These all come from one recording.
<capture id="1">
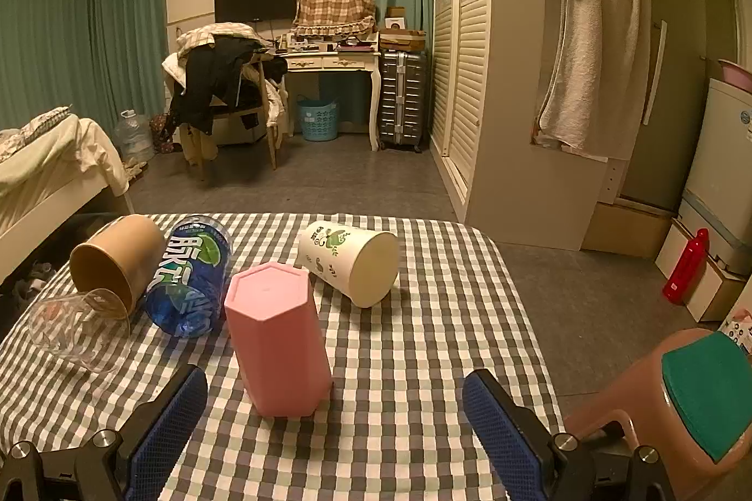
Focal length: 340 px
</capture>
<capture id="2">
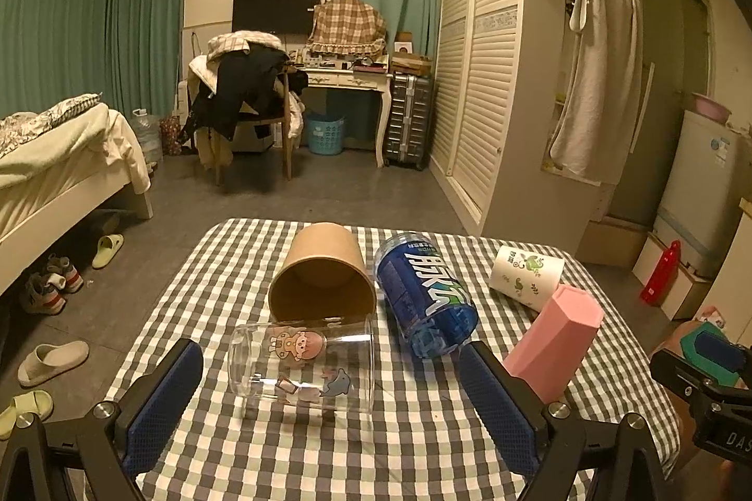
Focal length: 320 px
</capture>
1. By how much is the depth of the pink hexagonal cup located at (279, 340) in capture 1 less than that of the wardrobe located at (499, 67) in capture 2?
1.011 m
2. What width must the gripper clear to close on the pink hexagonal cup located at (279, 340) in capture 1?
0.055 m
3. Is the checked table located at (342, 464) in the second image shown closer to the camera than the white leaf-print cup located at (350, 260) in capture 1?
yes
